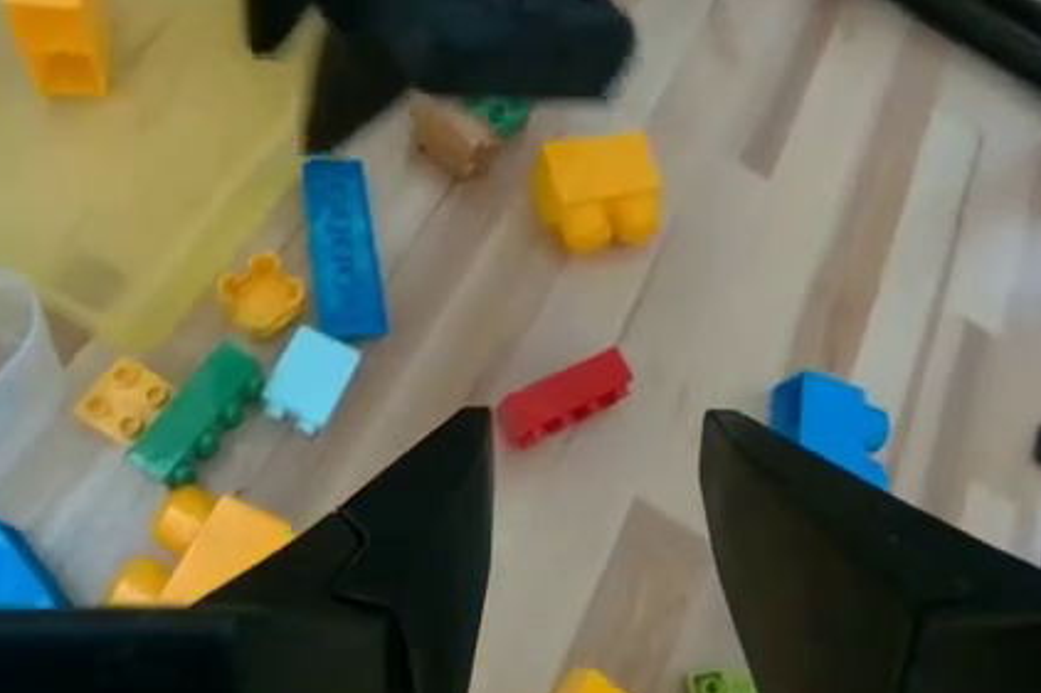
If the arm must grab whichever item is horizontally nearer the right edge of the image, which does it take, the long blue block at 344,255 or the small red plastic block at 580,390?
the small red plastic block

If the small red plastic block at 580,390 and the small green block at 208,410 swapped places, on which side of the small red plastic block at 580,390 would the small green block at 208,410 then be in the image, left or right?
right

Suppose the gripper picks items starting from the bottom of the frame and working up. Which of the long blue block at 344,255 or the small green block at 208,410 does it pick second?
the long blue block

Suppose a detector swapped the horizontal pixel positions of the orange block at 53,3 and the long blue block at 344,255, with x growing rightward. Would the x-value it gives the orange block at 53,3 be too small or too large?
too large

